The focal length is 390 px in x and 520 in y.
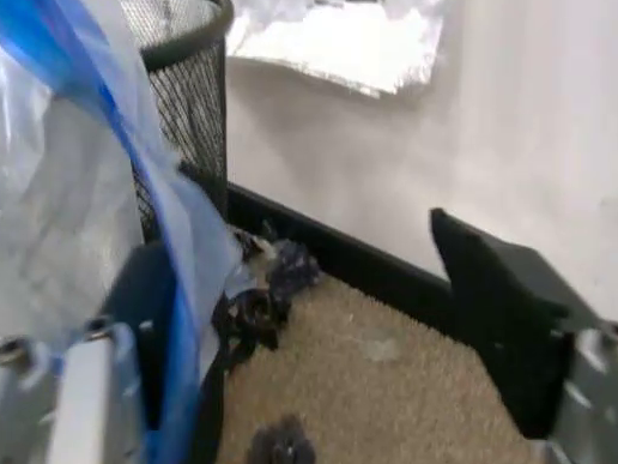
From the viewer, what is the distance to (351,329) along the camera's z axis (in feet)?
1.443

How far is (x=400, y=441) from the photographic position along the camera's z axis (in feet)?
1.163

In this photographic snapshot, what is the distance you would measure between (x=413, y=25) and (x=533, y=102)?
0.378 feet

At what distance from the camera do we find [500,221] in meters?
0.379

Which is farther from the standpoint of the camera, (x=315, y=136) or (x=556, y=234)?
(x=315, y=136)

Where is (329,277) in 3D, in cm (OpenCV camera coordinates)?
(2.5, 4.3, 49.2)

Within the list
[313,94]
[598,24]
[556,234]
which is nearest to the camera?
[598,24]

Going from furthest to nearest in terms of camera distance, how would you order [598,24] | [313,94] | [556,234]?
[313,94] > [556,234] > [598,24]

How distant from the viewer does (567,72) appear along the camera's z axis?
318 millimetres

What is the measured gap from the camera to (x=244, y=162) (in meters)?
0.522

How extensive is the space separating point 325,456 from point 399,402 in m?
0.088

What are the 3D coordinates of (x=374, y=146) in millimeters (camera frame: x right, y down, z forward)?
(68, -67, 416)

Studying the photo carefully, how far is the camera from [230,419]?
0.357 m

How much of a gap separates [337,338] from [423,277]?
107 mm

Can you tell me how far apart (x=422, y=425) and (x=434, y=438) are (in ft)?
0.043

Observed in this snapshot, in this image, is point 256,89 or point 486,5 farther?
point 256,89

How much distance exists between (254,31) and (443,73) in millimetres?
178

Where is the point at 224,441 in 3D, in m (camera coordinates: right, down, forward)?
(-0.076, 0.140, 0.341)

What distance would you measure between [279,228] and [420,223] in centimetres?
18.6

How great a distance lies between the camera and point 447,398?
1.272 ft

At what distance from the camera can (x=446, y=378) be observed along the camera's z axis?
1.328 feet

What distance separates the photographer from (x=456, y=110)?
1.190ft
